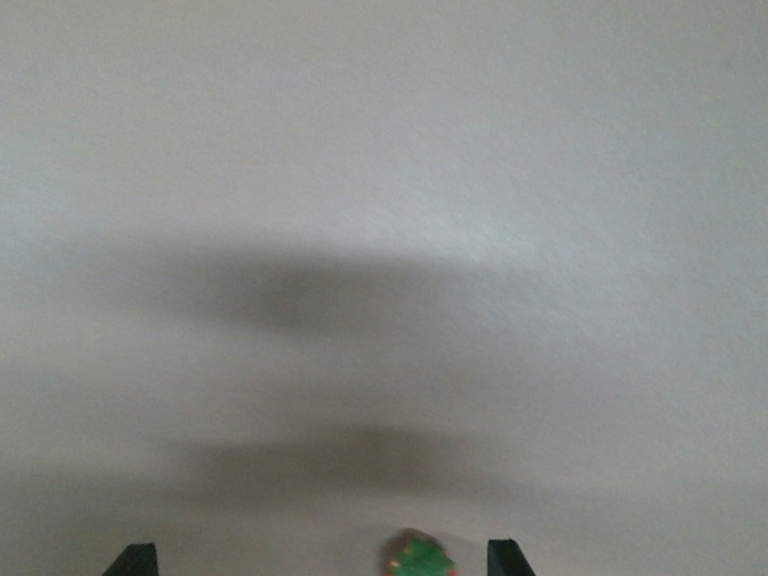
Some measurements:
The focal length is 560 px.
Operator: What planar move lines the claw up with the small red strawberry, no forward motion? Use cm.
Robot: 3.7 cm to the right / 4.6 cm down
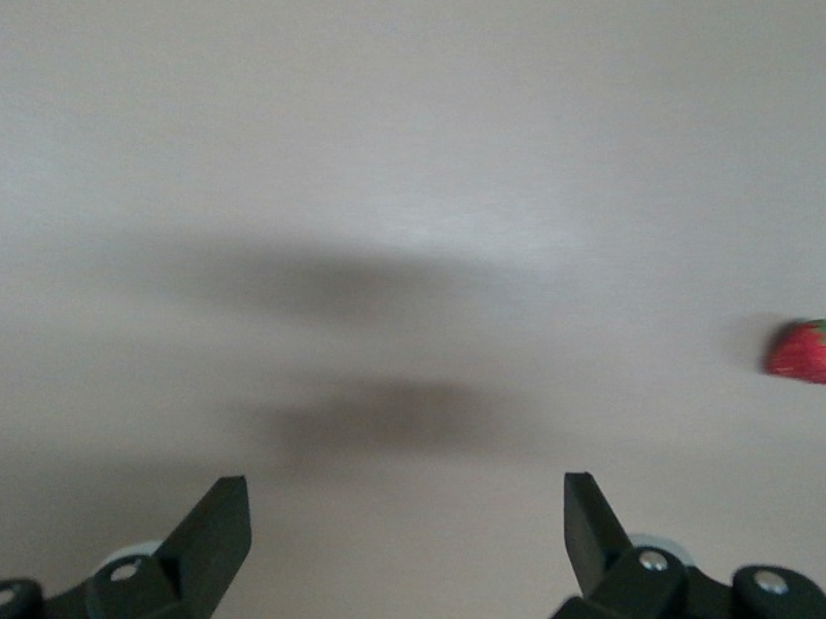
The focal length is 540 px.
Operator: What planar move lines the claw up with the small red strawberry, no forward motion? Use cm.
Robot: 19.1 cm to the right / 1.8 cm up
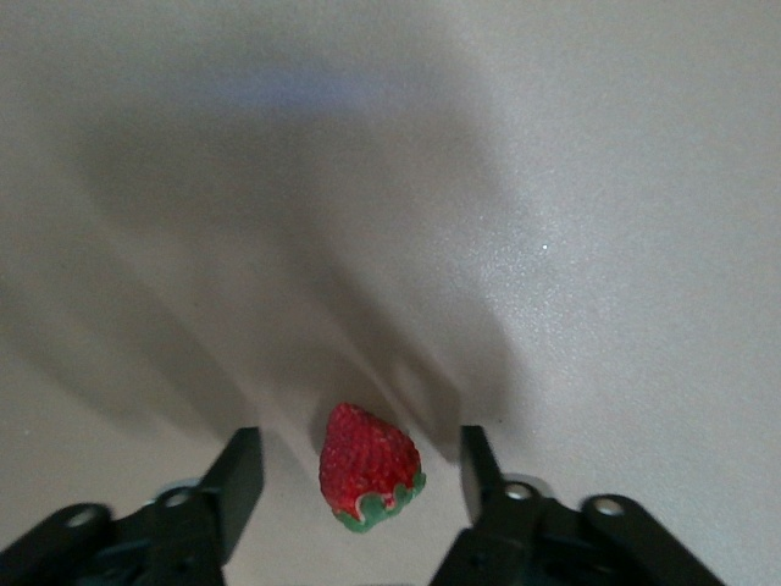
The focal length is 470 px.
Operator: What planar move lines the claw up with the strawberry, no forward motion? Use cm.
Robot: 0.4 cm to the right / 1.5 cm up
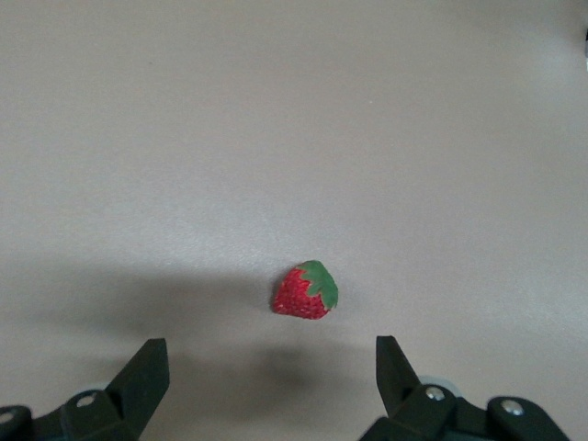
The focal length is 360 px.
Operator: What planar move lines the claw up with the small red strawberry, no forward motion? Use cm.
Robot: 1.7 cm to the right / 1.9 cm up
